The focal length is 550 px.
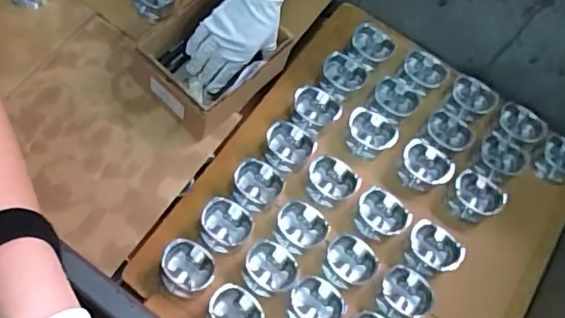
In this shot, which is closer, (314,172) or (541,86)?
(314,172)

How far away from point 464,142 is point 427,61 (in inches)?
6.14

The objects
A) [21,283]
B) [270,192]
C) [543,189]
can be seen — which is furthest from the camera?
[543,189]

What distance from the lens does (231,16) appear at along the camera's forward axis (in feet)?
2.521

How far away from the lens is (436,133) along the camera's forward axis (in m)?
0.934

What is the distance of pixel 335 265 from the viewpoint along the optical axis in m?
0.817

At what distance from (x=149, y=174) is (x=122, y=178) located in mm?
38

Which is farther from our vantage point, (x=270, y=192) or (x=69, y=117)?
(x=270, y=192)

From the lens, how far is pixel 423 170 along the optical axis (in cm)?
90.2

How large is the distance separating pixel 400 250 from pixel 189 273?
0.313 metres

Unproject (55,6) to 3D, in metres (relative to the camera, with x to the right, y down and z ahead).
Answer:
(-0.376, -0.253, 0.871)

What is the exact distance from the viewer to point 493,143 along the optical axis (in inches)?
37.35

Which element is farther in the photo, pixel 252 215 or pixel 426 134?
pixel 426 134

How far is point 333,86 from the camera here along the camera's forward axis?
3.072 feet

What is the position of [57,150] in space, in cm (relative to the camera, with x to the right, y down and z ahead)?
(-33.0, -1.2, 77.5)

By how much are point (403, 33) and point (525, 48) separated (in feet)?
0.667

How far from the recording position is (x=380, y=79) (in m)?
0.955

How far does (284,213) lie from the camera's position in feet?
2.696

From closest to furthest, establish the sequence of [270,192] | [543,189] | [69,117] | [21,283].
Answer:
[21,283], [69,117], [270,192], [543,189]

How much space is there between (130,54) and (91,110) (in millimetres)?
133

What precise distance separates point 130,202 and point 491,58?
0.649 metres

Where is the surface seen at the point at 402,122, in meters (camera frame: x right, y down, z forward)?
(0.194, -0.061, 0.926)

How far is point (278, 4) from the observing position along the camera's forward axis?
2.503 feet
